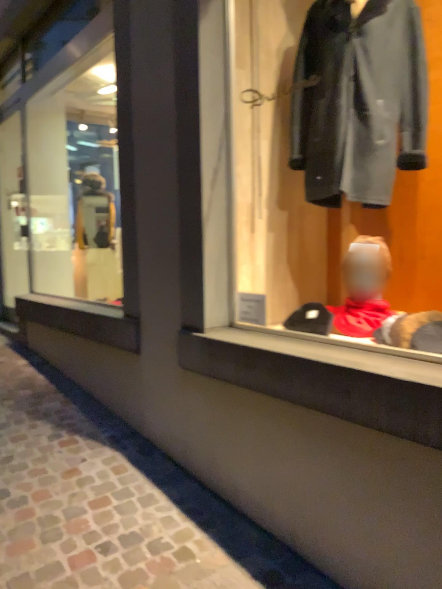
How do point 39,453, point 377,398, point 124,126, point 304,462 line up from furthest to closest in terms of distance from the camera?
point 124,126 > point 39,453 > point 304,462 > point 377,398

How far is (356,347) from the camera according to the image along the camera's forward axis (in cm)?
169

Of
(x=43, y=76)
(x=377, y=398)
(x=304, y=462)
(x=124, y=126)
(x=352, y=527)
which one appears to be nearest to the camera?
(x=377, y=398)

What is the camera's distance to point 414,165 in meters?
2.28

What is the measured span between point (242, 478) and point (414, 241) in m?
1.35

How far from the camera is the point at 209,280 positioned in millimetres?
2188

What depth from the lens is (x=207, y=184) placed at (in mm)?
2119

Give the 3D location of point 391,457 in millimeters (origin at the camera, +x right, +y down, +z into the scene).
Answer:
(512, 508, 1477)

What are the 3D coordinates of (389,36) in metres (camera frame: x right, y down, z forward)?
(0.72, -1.08, 2.12)

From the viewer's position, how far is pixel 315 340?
1830mm

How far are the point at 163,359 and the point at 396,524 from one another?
134 centimetres

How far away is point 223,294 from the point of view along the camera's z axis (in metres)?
2.26

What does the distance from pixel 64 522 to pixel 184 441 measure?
0.64 m

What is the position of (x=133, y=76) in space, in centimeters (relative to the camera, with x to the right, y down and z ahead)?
(-45, -110, 257)

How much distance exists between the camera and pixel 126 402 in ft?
9.50

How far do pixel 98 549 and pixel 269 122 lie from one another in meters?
2.01

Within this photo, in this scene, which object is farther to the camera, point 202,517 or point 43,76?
point 43,76

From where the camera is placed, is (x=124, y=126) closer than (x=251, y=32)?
No

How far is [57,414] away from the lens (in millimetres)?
2971

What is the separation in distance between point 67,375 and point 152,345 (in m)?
1.41

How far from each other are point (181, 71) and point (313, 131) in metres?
0.65

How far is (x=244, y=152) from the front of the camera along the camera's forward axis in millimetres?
2273

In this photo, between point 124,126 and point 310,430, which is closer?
point 310,430
